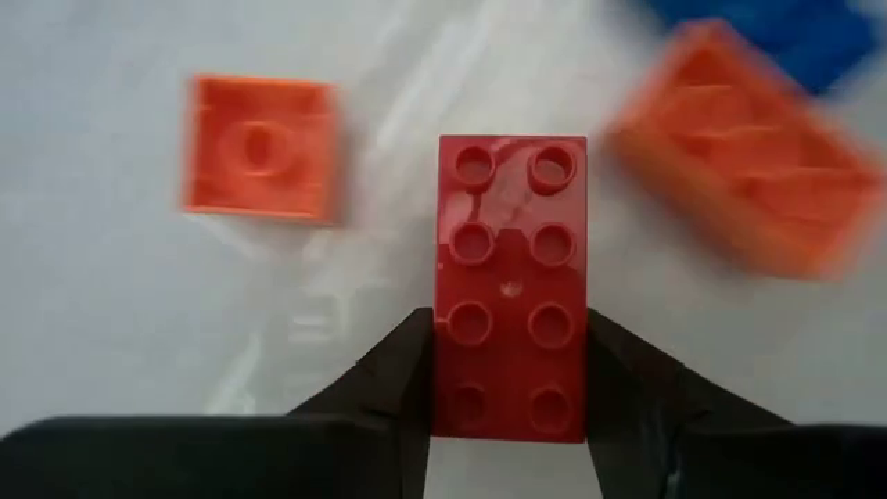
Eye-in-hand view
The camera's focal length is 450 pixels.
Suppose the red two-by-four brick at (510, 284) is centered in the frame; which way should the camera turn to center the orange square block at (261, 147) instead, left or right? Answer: Left
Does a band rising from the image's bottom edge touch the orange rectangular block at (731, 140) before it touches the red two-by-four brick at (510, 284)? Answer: No
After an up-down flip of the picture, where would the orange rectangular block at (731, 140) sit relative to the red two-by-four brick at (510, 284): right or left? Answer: Right
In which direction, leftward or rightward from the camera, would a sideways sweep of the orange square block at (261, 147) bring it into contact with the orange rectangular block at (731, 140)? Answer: Rightward
